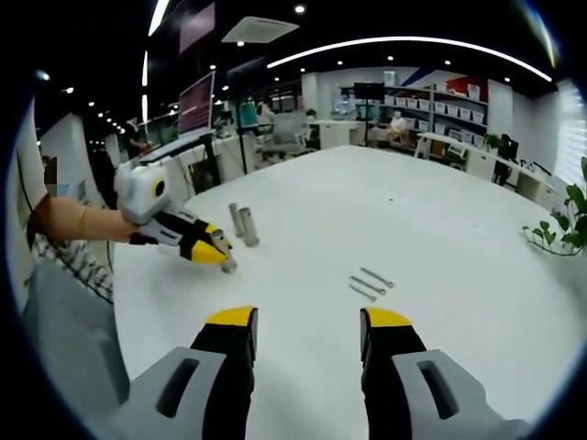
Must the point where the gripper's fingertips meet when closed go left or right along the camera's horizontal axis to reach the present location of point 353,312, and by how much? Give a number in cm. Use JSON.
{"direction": "right", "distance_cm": 5.4}

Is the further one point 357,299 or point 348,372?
point 357,299

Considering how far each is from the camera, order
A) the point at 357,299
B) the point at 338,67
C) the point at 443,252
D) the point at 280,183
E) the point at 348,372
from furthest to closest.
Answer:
the point at 338,67 → the point at 280,183 → the point at 443,252 → the point at 357,299 → the point at 348,372

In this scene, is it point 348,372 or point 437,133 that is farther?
point 437,133

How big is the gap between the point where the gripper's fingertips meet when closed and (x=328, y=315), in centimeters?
8.9

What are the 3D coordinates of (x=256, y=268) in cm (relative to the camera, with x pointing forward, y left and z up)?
(27.3, 6.7, -6.4)

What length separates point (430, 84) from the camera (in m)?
3.203

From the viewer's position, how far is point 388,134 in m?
3.718

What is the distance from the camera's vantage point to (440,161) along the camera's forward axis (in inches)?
144.98

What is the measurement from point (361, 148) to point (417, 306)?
962 mm

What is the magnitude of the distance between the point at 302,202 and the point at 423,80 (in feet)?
19.097

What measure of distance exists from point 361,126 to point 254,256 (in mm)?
4162

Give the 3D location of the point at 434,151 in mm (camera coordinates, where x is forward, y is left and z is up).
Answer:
(3754, -3246, 1793)

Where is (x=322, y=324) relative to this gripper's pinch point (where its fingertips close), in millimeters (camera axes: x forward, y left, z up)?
(66, -18, -48)

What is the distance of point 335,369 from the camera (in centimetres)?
14.5

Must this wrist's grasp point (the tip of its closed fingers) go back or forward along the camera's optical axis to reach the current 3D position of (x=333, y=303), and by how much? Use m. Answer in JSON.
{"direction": "forward", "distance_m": 0.089}

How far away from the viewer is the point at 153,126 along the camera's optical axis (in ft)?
11.798

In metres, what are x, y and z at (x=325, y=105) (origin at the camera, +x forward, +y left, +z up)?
(5.159, -0.693, 3.640)

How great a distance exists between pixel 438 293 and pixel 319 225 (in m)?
0.235

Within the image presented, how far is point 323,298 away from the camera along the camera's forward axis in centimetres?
22.2

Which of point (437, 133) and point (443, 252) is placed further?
point (437, 133)

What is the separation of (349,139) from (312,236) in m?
3.841

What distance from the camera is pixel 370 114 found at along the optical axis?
3.401 m

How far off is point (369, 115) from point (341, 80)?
2.514m

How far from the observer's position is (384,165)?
2.282 ft

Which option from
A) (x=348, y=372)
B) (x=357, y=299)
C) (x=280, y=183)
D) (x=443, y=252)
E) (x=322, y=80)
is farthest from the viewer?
(x=322, y=80)

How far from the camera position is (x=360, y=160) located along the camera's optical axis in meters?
0.756
